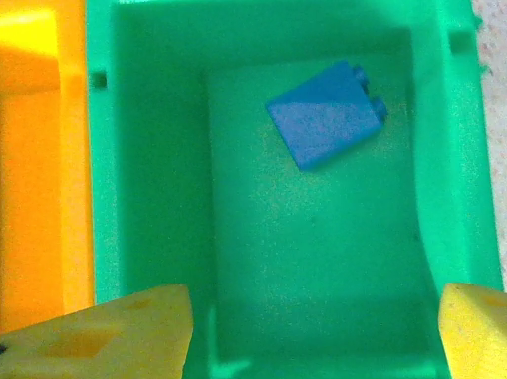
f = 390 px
From the viewpoint of someone looking back toward the camera, is the yellow bin at (x=41, y=245) on their left or right?
A. left
B. right

B

Is the strip of image to the left of the yellow bin at (x=41, y=245) narrower than the strip to its right?
A. no
B. yes

B

